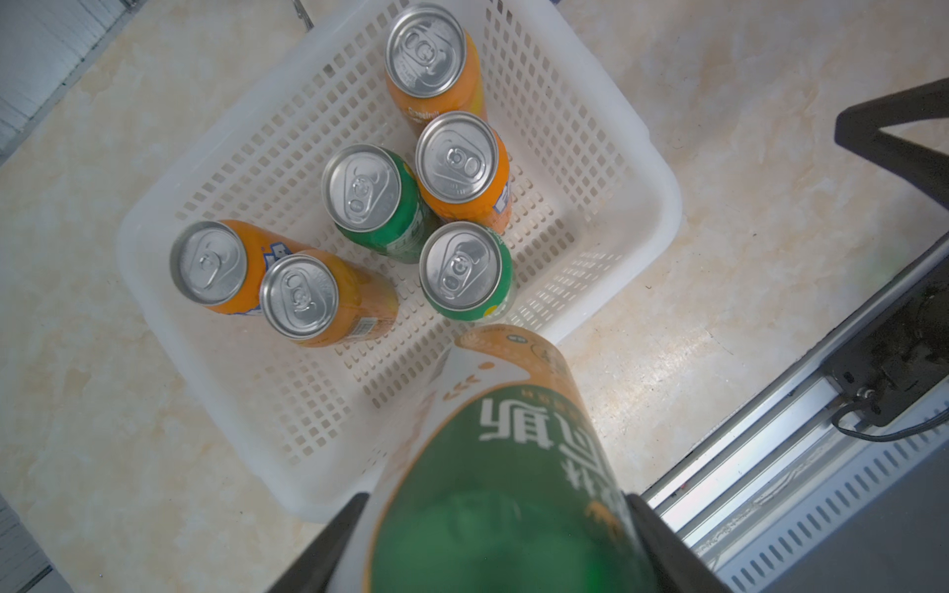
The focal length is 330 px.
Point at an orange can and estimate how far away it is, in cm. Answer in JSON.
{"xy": [433, 68], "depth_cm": 21.0}
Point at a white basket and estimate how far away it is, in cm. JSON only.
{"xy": [304, 408], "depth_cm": 28.4}
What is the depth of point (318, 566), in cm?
6.4
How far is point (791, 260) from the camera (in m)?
0.31
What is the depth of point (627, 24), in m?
0.32
